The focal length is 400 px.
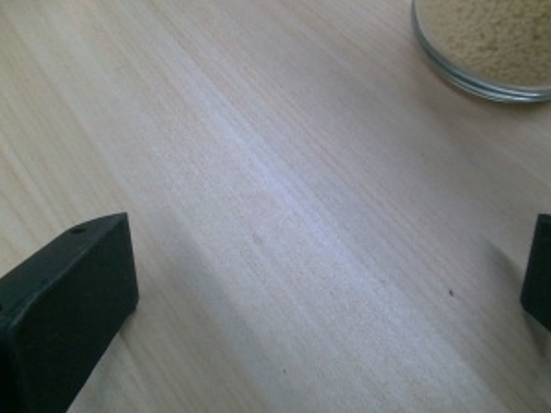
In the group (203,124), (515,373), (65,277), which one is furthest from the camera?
(203,124)

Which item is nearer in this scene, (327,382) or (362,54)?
(327,382)

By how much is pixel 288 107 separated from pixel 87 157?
0.081 meters

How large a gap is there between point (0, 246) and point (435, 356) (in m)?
0.149

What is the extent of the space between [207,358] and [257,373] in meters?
0.016

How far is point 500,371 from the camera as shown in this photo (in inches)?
4.65

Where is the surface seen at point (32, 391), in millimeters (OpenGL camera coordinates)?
(-37, -28, -62)

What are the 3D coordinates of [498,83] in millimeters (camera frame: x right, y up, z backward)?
(89, 49, -154)

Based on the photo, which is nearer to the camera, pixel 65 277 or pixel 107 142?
pixel 65 277

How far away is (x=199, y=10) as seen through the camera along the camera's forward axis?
0.628 ft

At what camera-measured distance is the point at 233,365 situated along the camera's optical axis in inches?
4.80

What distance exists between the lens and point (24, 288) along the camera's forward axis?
65 millimetres

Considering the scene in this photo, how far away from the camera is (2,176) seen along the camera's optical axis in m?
0.154

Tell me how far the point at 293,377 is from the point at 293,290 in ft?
0.086

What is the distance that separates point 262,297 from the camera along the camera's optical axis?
13.1 cm

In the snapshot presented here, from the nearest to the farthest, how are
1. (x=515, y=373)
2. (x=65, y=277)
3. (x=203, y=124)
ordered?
1. (x=65, y=277)
2. (x=515, y=373)
3. (x=203, y=124)

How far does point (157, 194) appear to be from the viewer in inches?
5.85

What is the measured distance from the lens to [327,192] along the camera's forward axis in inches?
5.78

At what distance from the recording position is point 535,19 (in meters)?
0.128

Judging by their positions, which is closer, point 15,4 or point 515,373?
point 515,373

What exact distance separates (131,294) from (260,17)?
14.6 centimetres

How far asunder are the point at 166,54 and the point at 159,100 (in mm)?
26

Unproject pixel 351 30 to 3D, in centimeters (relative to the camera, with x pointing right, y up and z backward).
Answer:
(3.5, 8.2, -18.4)
